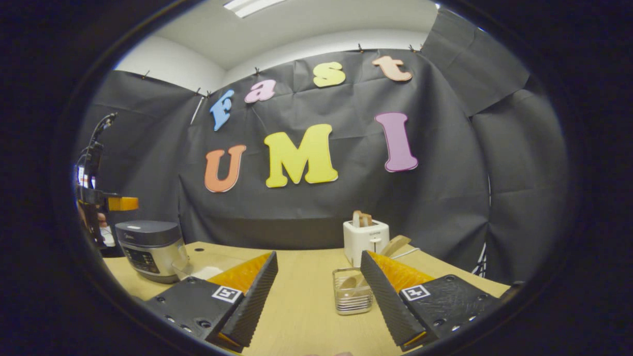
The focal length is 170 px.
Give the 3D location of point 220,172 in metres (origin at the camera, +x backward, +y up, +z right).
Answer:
(-0.887, 0.052, -0.565)

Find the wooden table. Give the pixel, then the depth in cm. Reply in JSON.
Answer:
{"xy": [303, 301], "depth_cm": 28.9}

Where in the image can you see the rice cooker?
[150,249]

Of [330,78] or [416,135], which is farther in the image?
[330,78]

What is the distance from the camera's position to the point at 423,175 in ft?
2.065

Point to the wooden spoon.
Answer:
(396, 244)

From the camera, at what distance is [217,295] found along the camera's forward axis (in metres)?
0.054

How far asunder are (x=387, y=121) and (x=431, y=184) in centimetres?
37.1

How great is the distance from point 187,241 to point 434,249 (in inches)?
59.12

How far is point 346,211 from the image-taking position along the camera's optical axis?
0.691m

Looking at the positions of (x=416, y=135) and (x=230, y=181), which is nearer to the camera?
(x=416, y=135)

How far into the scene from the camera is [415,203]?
632mm

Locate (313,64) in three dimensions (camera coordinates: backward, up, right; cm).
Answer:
(-95.0, 92.0, -1.9)

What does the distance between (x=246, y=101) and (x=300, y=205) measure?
880 millimetres

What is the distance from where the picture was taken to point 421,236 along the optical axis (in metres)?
0.605

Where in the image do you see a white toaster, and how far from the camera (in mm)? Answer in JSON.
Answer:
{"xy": [365, 238], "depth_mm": 444}

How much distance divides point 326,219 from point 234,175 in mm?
560

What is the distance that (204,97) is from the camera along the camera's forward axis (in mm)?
1154

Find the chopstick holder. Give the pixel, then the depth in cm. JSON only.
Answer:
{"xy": [353, 292], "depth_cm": 22.2}

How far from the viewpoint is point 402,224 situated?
25.56 inches

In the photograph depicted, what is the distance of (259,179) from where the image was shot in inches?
32.35

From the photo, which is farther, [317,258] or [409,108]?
[409,108]
